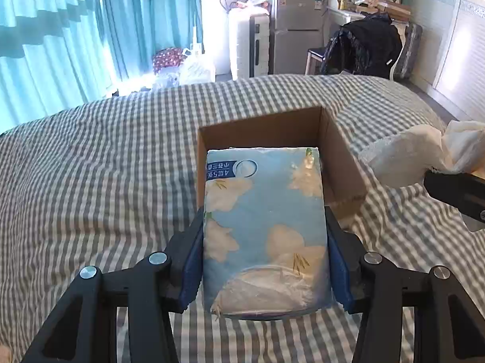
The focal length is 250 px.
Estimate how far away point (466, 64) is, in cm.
166.8
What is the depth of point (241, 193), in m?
0.103
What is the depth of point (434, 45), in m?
1.988
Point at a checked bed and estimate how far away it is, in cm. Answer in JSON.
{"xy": [75, 196], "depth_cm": 33.7}
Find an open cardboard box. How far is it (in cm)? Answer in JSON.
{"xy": [337, 156], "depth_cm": 37.8}
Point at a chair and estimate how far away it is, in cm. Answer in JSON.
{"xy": [314, 55], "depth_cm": 157.8}
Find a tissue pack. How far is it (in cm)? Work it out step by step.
Position in the image: (264, 228)
Opposite edges: (203, 235), (326, 228)
Size in pixels = sqrt((326 - 203)**2 + (235 - 228)**2) = 123 px
Real size ~ 5.0 cm
Depth = focal length * real size / size in pixels = 250 * 5.0 / 123 = 10.2 cm
